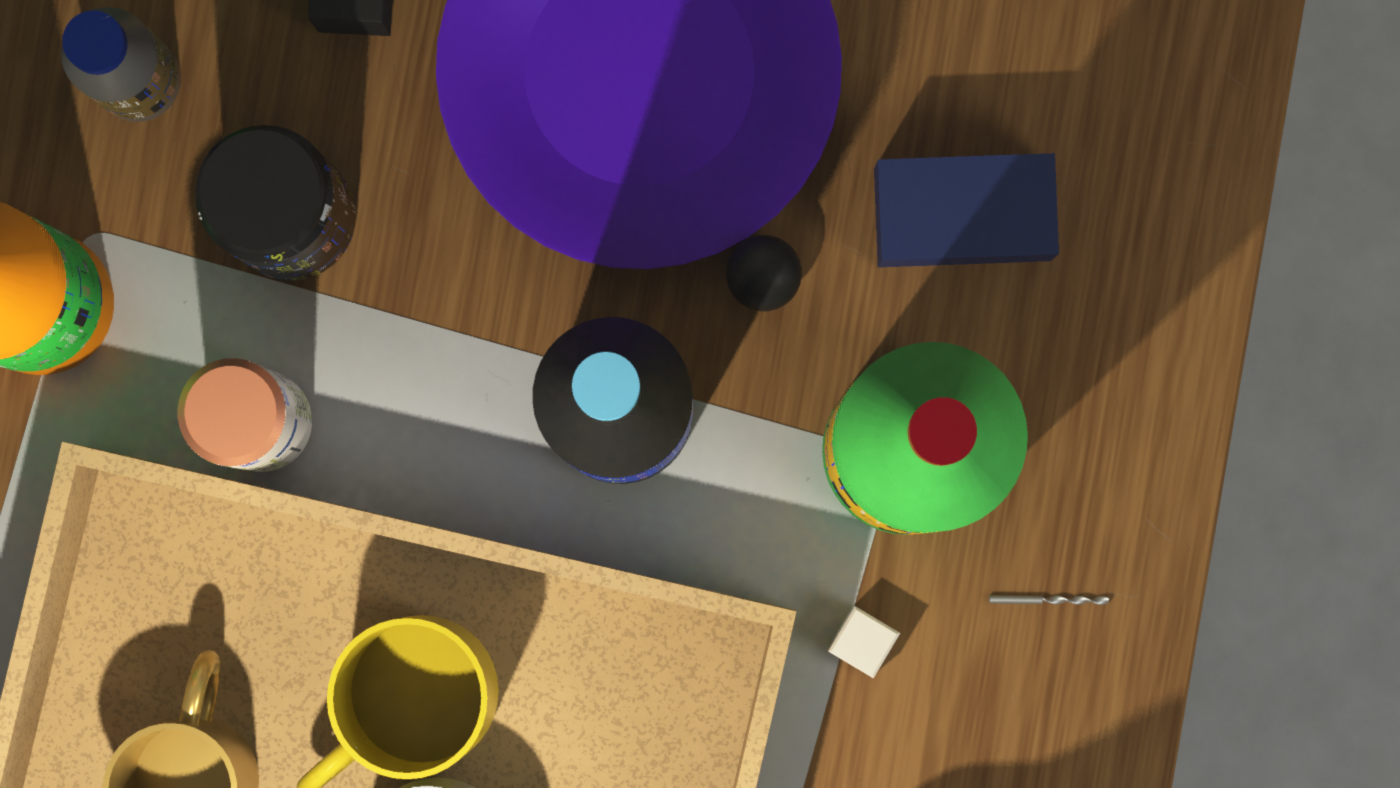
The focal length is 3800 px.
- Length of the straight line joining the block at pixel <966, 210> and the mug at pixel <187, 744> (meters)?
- 0.49 m
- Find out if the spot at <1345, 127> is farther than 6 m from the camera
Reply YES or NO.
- NO
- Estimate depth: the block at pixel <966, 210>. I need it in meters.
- 1.95 m
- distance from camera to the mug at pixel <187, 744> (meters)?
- 1.98 m
